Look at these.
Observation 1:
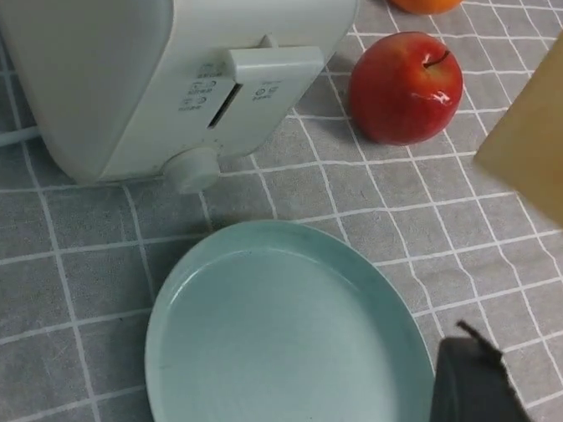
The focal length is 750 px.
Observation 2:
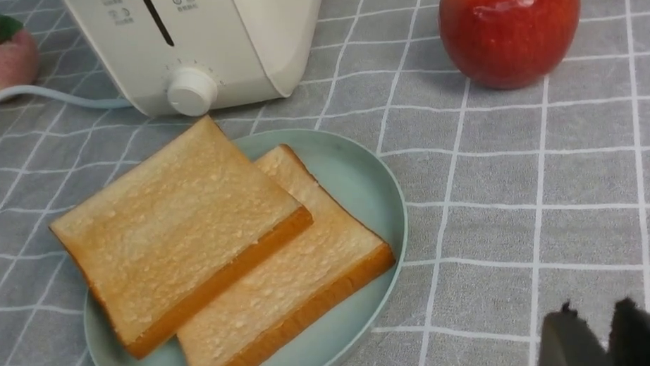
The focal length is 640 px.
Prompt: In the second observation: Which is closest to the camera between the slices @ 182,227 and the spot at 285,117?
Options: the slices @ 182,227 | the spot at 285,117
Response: the slices @ 182,227

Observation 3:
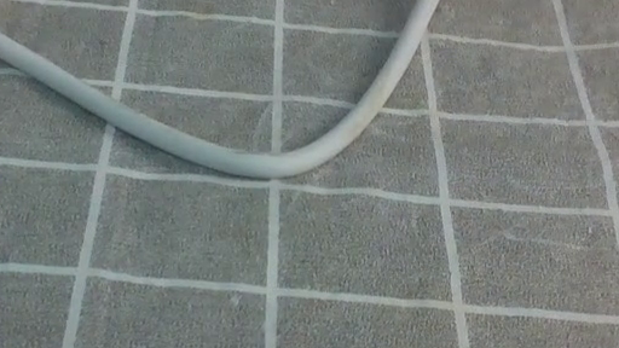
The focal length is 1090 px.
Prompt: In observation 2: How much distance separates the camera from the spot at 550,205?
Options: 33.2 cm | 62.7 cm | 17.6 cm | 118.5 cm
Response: 33.2 cm

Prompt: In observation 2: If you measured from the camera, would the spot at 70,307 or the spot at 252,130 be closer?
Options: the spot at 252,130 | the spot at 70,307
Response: the spot at 70,307

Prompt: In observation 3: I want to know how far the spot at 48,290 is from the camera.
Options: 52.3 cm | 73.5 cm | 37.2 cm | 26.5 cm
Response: 26.5 cm

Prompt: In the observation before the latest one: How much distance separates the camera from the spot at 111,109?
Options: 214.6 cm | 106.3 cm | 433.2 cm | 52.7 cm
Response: 52.7 cm

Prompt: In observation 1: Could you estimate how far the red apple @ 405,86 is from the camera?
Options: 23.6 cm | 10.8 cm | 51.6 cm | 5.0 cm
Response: 51.6 cm

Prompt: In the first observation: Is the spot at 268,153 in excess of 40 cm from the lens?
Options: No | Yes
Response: Yes

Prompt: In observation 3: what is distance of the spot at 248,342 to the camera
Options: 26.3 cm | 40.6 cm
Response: 26.3 cm

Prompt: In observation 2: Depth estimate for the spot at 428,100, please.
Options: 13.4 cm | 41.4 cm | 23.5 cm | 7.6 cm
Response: 41.4 cm

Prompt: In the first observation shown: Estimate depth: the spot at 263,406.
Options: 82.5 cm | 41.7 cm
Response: 41.7 cm

